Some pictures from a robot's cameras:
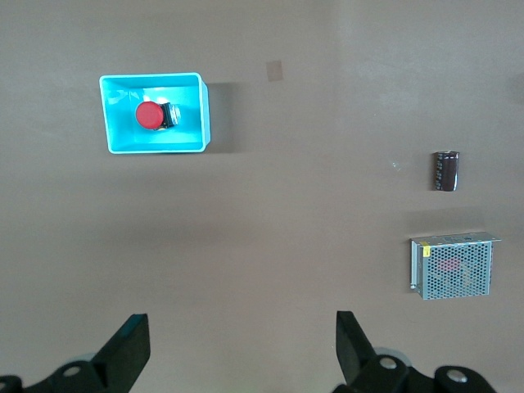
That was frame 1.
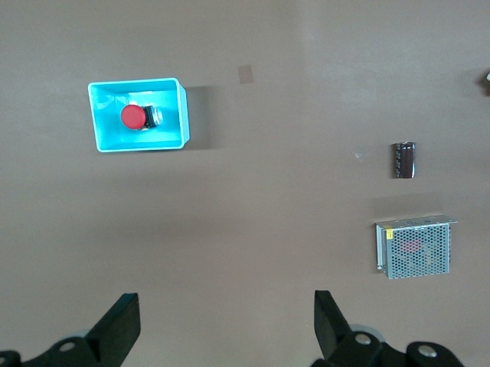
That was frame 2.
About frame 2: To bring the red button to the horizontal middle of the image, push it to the right.
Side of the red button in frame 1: left.
